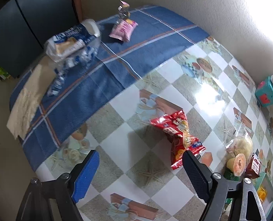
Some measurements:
How much farther into the scene does the stray pink snack seen at (123, 29) lie than the red chip bag seen at (179, 136)? A rough figure will do.

approximately 4 in

Which has the lower depth value, the spot at (158, 207) or the spot at (222, 97)?

the spot at (158, 207)

Which is farther away in this picture, the spot at (103, 91) or the spot at (127, 192)?

the spot at (103, 91)

What distance separates the spot at (114, 100) from the camera? A rough figure will do.

approximately 9 in

how far apart the red chip bag seen at (179, 136) and the spot at (127, 192)
A rough figure will do.

approximately 5 in

What's the range from the camera to the spot at (45, 127)? A rough figure will do.

approximately 8 in

